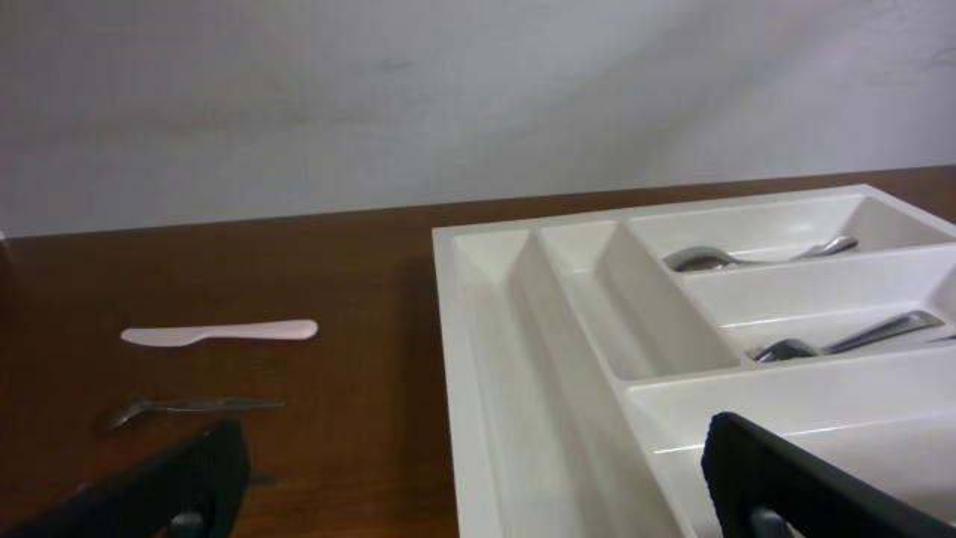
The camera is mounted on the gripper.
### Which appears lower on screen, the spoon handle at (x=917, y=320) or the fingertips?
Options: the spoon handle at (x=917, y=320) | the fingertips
the fingertips

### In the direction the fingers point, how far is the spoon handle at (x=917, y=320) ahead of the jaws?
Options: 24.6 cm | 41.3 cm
24.6 cm

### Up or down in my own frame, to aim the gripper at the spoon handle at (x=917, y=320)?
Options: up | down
down

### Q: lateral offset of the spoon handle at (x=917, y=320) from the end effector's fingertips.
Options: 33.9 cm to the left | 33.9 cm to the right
33.9 cm to the right

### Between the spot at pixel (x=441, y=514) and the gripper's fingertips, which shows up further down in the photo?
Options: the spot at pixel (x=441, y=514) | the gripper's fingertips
the spot at pixel (x=441, y=514)

